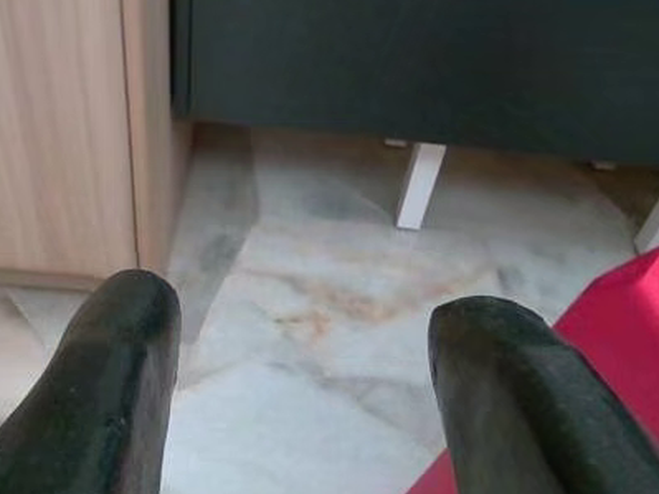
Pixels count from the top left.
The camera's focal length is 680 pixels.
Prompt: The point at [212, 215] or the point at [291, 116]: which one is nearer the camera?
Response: The point at [291, 116].

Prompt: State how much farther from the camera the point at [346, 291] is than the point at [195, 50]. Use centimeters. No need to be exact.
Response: Around 19 cm.

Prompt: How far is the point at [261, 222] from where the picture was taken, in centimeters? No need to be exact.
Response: Around 105 cm.

